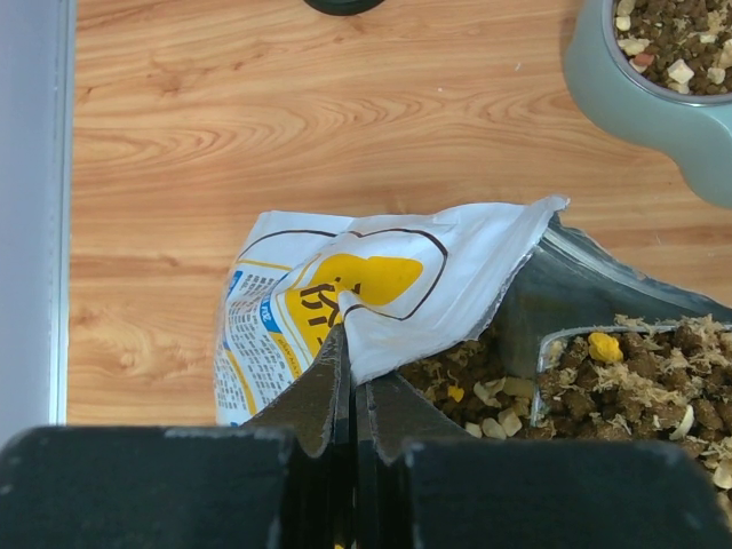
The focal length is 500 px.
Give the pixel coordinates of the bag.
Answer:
(459, 383)

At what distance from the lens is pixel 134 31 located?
477 mm

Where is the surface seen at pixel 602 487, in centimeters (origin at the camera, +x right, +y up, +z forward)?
(1.6, -1.4, 3.3)

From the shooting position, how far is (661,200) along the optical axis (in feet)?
1.24

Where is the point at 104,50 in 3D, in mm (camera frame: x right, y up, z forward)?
(-259, 221, 482)

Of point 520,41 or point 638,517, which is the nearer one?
point 638,517

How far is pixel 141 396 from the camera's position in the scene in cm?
45.1

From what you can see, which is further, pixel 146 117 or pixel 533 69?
pixel 146 117

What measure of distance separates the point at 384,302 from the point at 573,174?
0.32m

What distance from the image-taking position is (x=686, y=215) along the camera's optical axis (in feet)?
1.22

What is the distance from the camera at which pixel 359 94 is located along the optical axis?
0.43 m

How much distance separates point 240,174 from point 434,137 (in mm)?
174

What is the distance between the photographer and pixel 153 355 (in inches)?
17.76

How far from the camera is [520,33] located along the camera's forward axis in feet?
1.33

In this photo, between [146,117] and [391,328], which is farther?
[146,117]

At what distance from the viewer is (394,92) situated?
42.3cm

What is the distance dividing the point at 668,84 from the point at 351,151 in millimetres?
242

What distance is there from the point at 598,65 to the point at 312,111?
228 mm
